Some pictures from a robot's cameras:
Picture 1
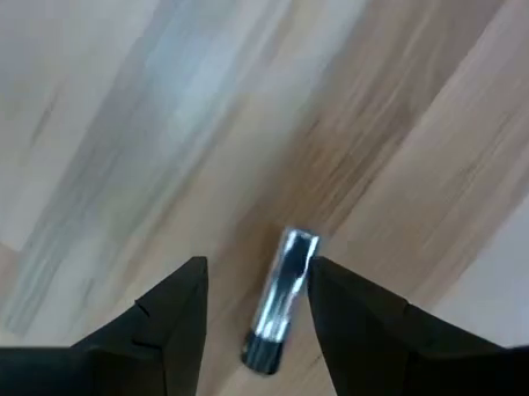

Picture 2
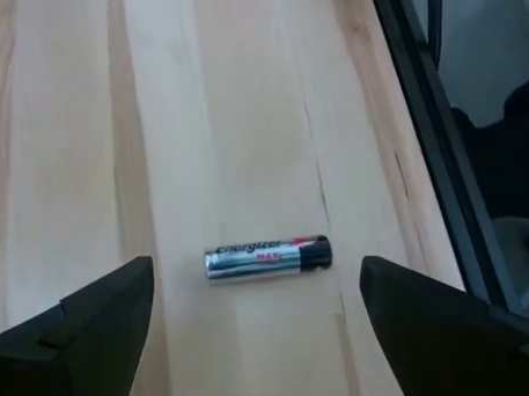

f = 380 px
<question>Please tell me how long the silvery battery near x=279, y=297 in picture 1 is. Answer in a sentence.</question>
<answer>I'd say 5.1 cm.</answer>
